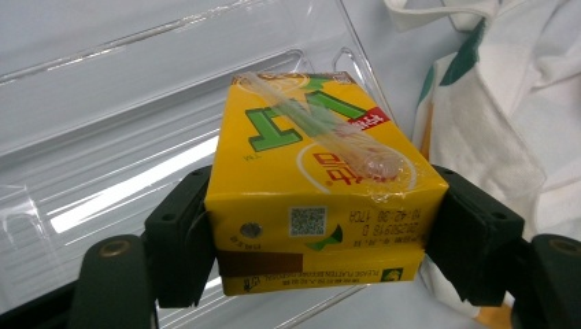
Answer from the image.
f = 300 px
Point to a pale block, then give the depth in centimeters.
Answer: can't see any pale block
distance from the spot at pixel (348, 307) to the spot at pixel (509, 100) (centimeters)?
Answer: 20.3 centimeters
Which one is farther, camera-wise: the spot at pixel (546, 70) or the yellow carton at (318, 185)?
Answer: the spot at pixel (546, 70)
